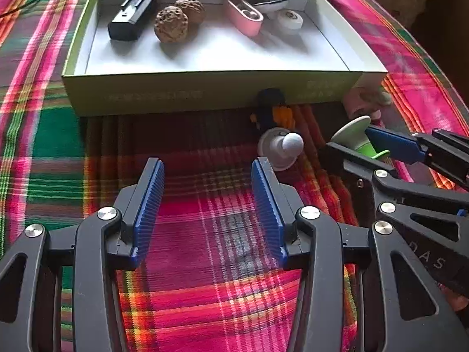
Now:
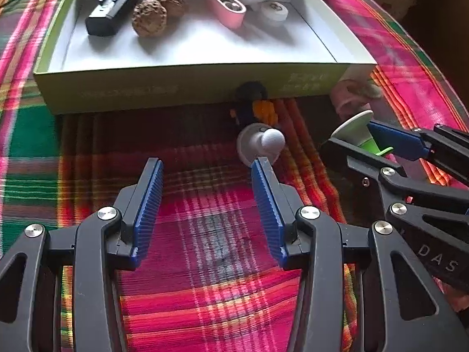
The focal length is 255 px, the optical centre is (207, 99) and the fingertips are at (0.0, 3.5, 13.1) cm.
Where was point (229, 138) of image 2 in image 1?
[250, 141]
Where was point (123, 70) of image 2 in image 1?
[147, 75]
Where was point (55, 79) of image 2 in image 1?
[80, 82]
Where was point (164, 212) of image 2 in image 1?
[190, 211]
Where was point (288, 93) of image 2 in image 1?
[304, 99]
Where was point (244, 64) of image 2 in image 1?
[262, 71]
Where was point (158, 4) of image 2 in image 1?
[180, 11]
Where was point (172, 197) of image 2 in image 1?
[195, 196]
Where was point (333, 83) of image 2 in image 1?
[346, 90]
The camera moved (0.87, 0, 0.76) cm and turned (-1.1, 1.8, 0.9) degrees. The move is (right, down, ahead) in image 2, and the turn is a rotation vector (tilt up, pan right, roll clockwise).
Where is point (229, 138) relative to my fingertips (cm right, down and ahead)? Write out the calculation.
In image 1: (250, 141)
Lens distortion: small
Corrected for the turn = (250, 141) rotated by (1.1, -1.8, -0.9) degrees = (242, 135)
Disparity in x = 242 - 229 = 13 px
Pixels from centre = 242 - 207 = 35 px
Depth = (focal length · move right - pixels from centre · move ahead) / disparity = (255 · 0.87 - 35 · 0.76) / 13 = (221.85 - 26.6) / 13 = 195.25 / 13 = 15.0 cm
Right of the camera = (x - centre x) · depth / focal length = (229 - 207) · 15.0 / 255 = 1.3 cm
Down from the camera = (y - centre y) · depth / focal length = (138 - 99) · 15.0 / 255 = 2.3 cm
From the fingertips = (right, down, depth) - fingertips = (1.3, 2.3, 15.0) - (0.0, 3.5, 13.1) = (1.3, -1.2, 1.9) cm
Is that point where the fingertips would close? no
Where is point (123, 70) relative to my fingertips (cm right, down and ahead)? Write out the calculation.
In image 1: (147, 75)
Lens distortion: too large to triangulate
Estimated depth ≈ 12.5 cm
Right of the camera ≈ -4.3 cm
Down from the camera ≈ -1.5 cm
From the fingertips = (right, down, depth) - fingertips = (-4.3, -1.5, 12.5) - (0.0, 3.5, 13.1) = (-4.3, -5.0, -0.6) cm
Is that point where the fingertips would close? no
